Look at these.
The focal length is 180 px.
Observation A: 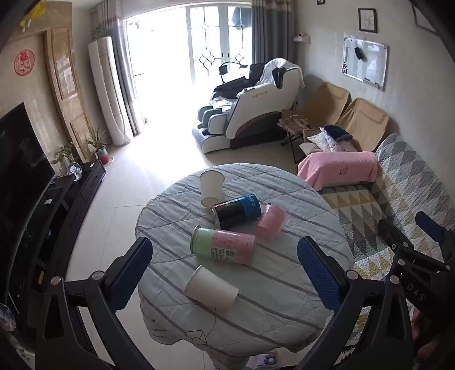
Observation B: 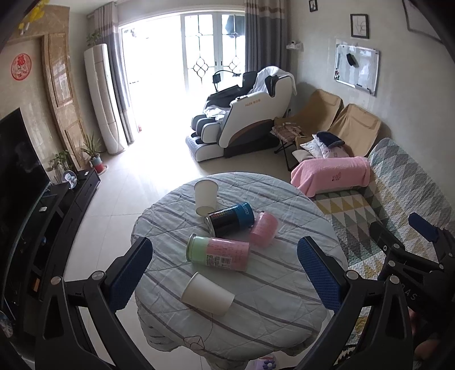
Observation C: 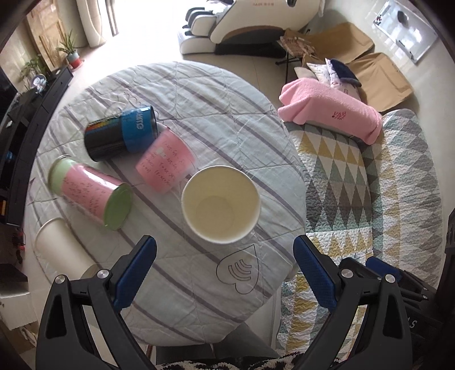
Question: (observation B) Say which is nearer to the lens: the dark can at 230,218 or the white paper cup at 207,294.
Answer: white paper cup

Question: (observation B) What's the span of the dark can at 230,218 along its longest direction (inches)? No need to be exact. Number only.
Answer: 5

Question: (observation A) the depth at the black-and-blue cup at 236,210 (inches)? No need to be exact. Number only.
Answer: 16

